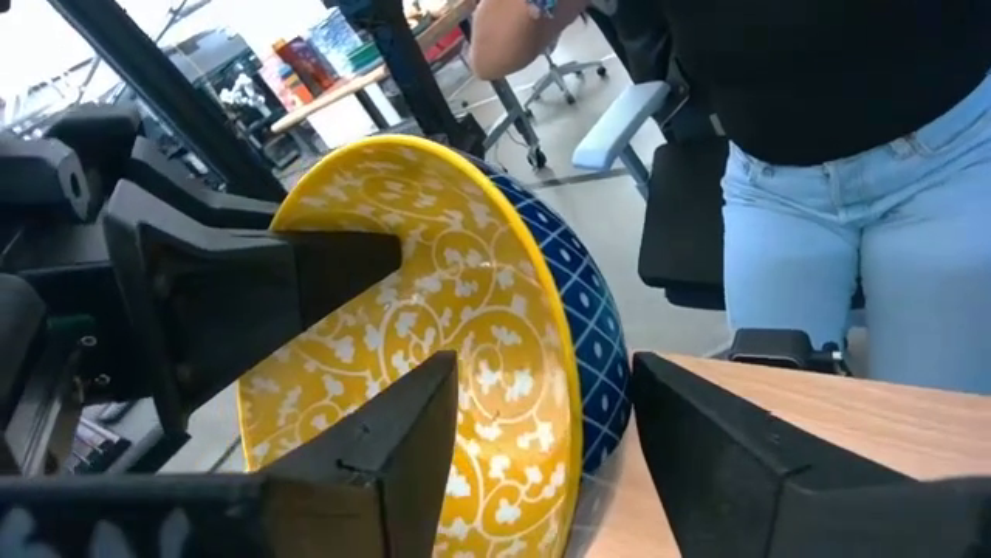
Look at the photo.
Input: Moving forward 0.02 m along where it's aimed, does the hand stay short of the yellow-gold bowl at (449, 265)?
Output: Yes.
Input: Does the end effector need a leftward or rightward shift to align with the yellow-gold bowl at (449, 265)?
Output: left
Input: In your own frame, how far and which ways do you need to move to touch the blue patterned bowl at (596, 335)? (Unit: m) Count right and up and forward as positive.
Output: 0.010, 0.011, -0.004
